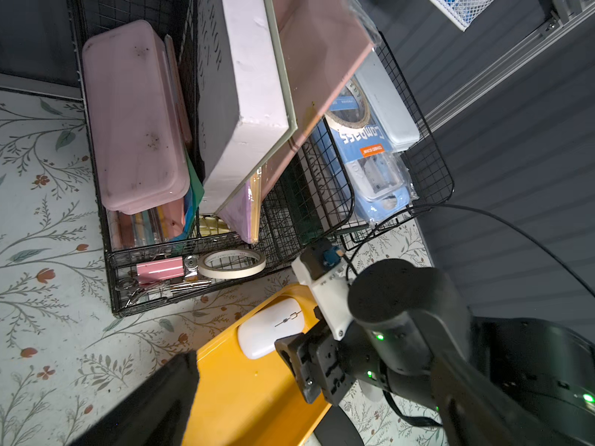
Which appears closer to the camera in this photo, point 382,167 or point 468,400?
point 468,400

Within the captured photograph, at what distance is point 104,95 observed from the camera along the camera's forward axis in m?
0.281

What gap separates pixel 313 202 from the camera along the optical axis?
327mm

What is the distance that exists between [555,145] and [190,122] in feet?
2.292

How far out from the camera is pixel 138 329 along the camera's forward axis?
0.321m

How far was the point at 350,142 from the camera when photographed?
279mm

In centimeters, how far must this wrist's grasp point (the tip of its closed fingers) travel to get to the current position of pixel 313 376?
17.8

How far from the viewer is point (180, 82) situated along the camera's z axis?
0.314 m

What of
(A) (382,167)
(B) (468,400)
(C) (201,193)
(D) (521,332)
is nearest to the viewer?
(B) (468,400)

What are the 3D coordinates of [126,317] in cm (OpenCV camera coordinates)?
(-20.9, 10.8, 31.9)

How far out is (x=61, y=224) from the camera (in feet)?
1.051

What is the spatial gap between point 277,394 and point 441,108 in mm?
754

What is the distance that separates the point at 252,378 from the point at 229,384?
0.105ft

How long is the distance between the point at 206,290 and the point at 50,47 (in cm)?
36.0

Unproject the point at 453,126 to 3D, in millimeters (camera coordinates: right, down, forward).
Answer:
(429, -249, 663)

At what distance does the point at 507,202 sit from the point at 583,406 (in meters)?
0.603

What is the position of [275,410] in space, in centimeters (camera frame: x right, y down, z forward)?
(-3.0, 24.7, 35.4)

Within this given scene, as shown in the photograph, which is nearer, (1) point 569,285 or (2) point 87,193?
(2) point 87,193

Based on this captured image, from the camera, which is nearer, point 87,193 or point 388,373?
point 388,373

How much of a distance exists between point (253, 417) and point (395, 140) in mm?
401

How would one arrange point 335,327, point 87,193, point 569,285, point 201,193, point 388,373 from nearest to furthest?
point 388,373, point 335,327, point 201,193, point 87,193, point 569,285

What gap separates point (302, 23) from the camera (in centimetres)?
21.8

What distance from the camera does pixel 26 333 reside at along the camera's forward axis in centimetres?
27.6

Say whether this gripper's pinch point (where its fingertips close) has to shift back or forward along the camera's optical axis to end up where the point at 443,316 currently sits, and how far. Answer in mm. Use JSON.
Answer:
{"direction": "forward", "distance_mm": 34}

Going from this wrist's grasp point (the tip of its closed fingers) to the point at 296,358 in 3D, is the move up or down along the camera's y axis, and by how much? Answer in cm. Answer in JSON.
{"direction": "down", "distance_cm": 7.2}

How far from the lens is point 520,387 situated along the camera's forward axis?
0.137 metres

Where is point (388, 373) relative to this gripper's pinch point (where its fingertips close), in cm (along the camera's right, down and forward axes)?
(7.0, 6.6, 10.8)
